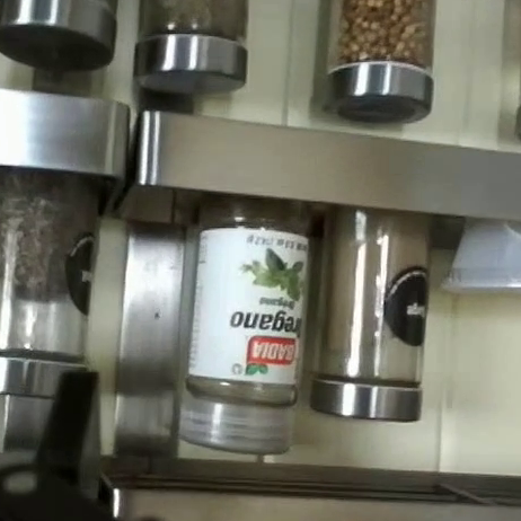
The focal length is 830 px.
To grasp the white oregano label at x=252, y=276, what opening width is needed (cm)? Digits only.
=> 4.2
